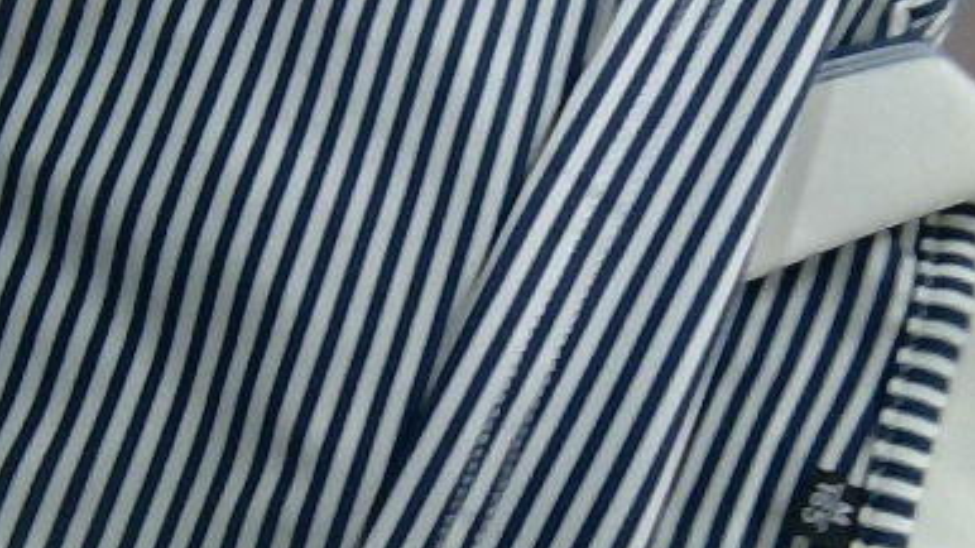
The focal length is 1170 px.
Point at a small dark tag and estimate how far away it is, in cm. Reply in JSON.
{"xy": [824, 511], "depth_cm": 22.4}
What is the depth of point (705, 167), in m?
0.23
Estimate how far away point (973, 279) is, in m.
0.23
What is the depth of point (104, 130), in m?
0.23
